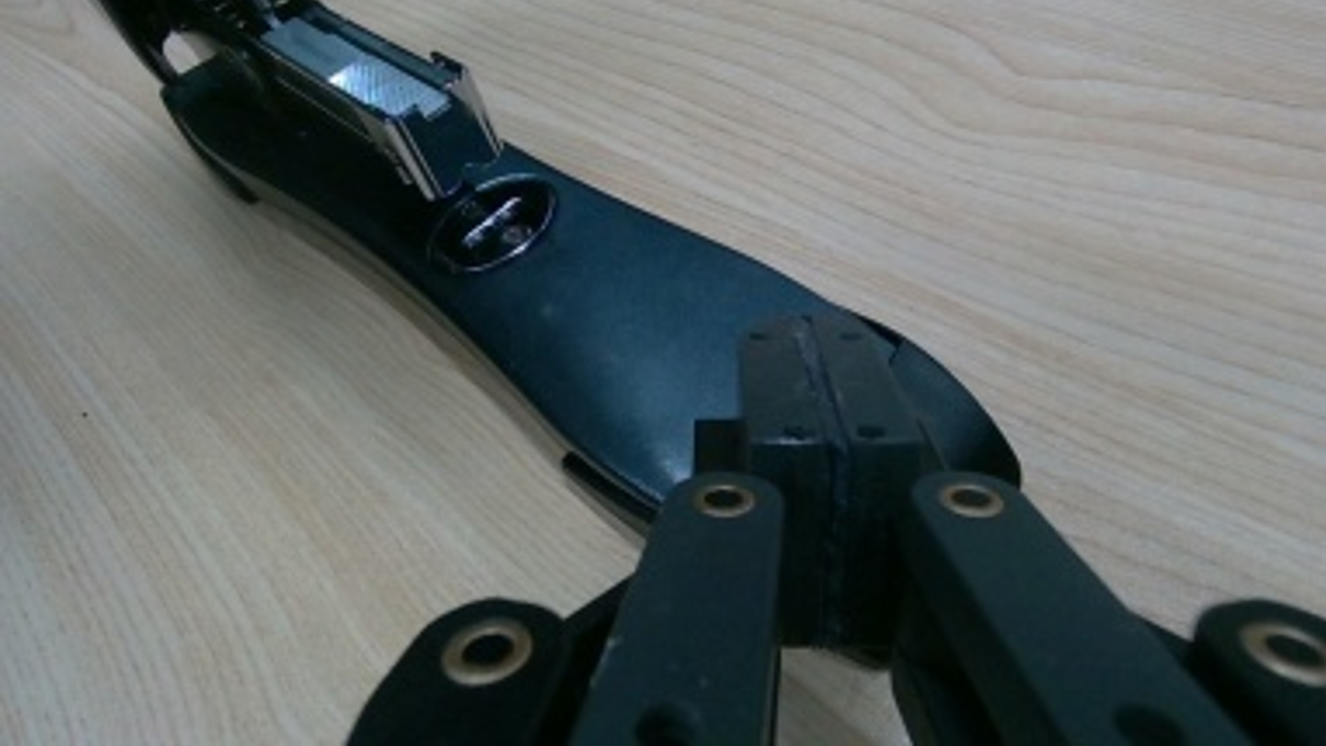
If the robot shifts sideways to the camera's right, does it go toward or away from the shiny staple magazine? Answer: away from
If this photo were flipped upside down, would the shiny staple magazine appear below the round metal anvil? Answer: yes
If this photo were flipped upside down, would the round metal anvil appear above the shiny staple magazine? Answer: yes
